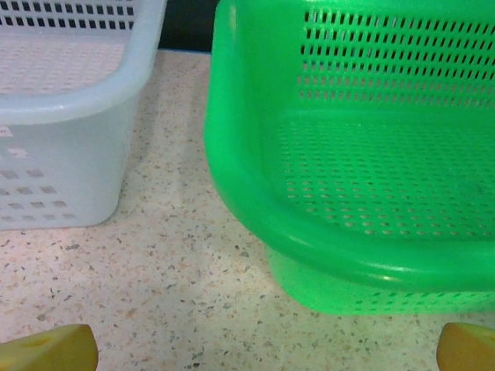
(1) Next target the bright green perforated plastic basket at <374, 125>: what gripper-frame move gets the fingertips there?
Solution: 3.8 inches to the right / 0.4 inches up / 9.2 inches forward
(2) The white basket at <64, 66>, relative to the gripper: left side or right side?
Solution: left
(3) How far must you still advance to be level with the white basket at <64, 66>?
Solution: 11.6 inches
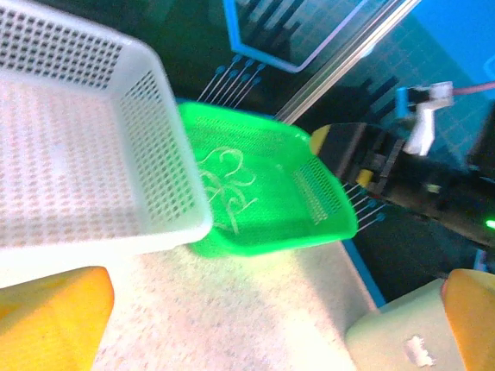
(4) The white basket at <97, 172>, relative to the gripper: left side or right side?
Solution: left
(5) How far must you still advance to be level with the white basket?
Solution: 13.1 inches
